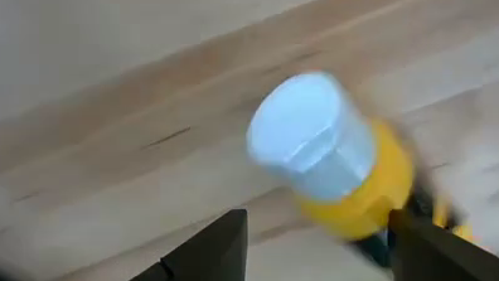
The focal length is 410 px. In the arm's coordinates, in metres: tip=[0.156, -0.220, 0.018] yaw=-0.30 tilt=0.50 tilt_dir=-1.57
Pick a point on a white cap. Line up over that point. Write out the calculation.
White cap: at (332, 163)
Going straight down, the gripper lands at: (320, 219)
Offset right in the picture ≈ 0.003 m
Offset up in the picture ≈ 0.019 m
Picture right, in the arm's axes = (cos(yaw), sin(yaw)) = (cos(-0.30), sin(-0.30)) = (0.955, -0.296)
Picture up, in the arm's axes = (-sin(yaw), cos(yaw)) = (0.296, 0.955)
Move = offset right × picture right + offset up × picture up = 0.003 × (0.955, -0.296) + 0.019 × (0.296, 0.955) = (0.008, 0.017) m
New position = tip + move = (0.156, -0.220) + (0.008, 0.017) = (0.164, -0.203) m
Length of the move = √(0.008² + 0.017²) = 0.019 m
Lined up before the move (within 0.02 m)? 0.019 < 0.02, so yes
